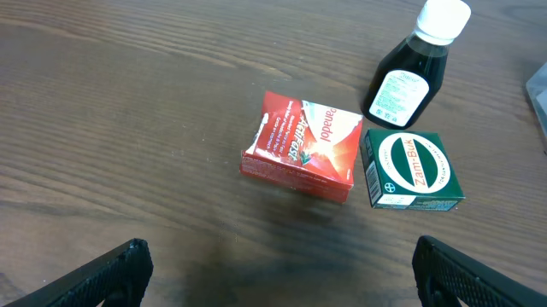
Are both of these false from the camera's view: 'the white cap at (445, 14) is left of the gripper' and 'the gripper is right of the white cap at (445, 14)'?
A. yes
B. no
A
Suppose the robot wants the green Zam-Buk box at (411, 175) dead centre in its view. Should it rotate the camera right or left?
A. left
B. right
B
